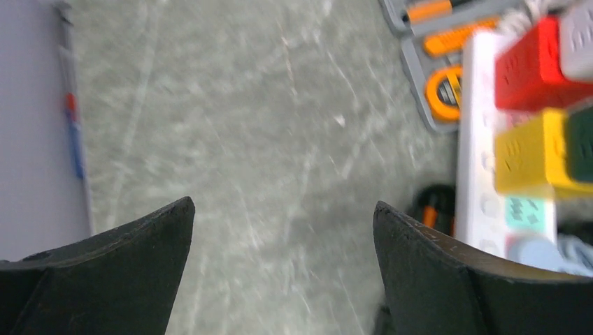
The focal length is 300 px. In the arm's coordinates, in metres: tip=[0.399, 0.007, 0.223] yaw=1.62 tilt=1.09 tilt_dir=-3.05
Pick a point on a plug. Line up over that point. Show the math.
Plug: pixel (577, 19)
Where the gripper would land: (305, 220)
Offset right in the image ≈ 0.207 m
Offset up in the image ≈ 0.141 m
Image right, in the arm's axes = (cos(yaw), sin(yaw)) = (cos(1.62), sin(1.62)) = (-0.049, 0.999)
Image up, in the arm's axes = (-sin(yaw), cos(yaw)) = (-0.999, -0.049)
Move = offset right × image right + offset up × image up = 0.207 × (-0.049, 0.999) + 0.141 × (-0.999, -0.049) = (-0.151, 0.200) m
New position = tip + move = (0.399, 0.007) + (-0.151, 0.200) = (0.248, 0.207) m
Distance to move = √((-0.151)² + 0.200²) = 0.251 m
Lined up before moving (within 0.02 m)? 0.251 ≥ 0.02, so no
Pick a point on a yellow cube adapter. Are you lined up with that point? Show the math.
Yellow cube adapter: pixel (530, 146)
Where the gripper would land: (305, 220)
Offset right in the image ≈ 0.186 m
Offset up in the image ≈ 0.055 m
Image right, in the arm's axes = (cos(yaw), sin(yaw)) = (cos(1.62), sin(1.62)) = (-0.049, 0.999)
Image up, in the arm's axes = (-sin(yaw), cos(yaw)) = (-0.999, -0.049)
Move = offset right × image right + offset up × image up = 0.186 × (-0.049, 0.999) + 0.055 × (-0.999, -0.049) = (-0.064, 0.183) m
New position = tip + move = (0.399, 0.007) + (-0.064, 0.183) = (0.335, 0.190) m
Distance to move = √((-0.064)² + 0.183²) = 0.194 m
Lined up (within 0.02 m)? 0.194 ≥ 0.02, so no
